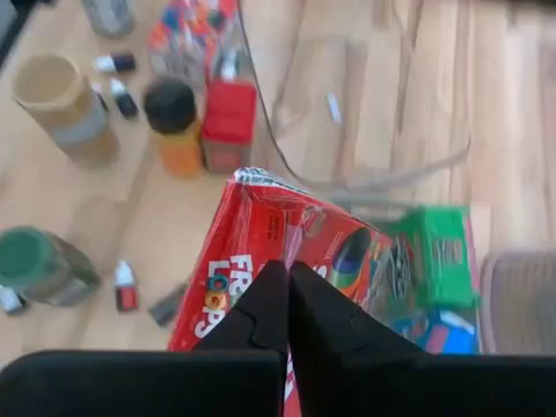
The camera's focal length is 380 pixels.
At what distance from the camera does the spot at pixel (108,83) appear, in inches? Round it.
17 inches
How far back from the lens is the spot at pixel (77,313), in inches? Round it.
14 inches
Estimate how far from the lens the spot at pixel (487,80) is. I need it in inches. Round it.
20 inches
